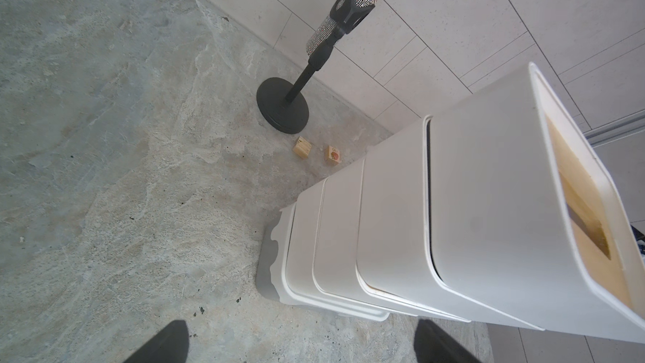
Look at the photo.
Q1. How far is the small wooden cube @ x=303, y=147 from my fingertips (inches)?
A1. 15.1in in a straight line.

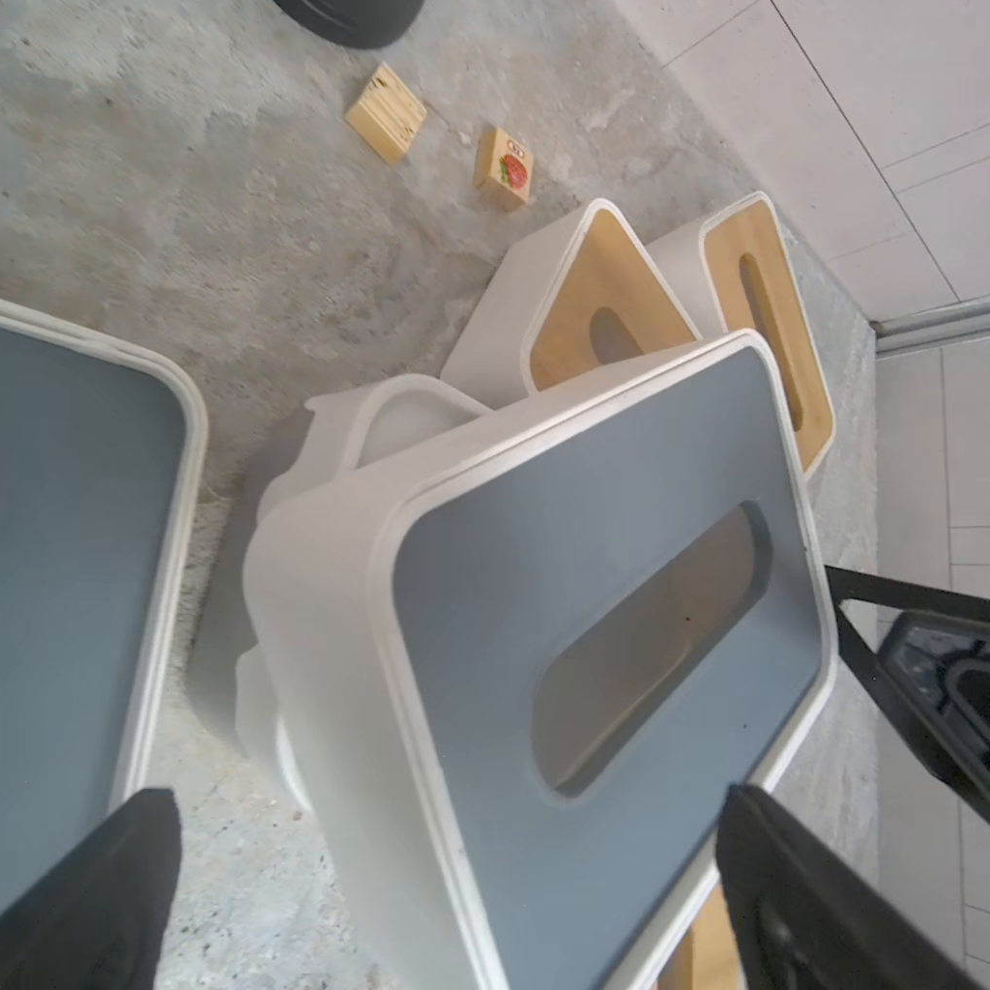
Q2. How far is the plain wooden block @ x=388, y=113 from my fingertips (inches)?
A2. 11.1in in a straight line.

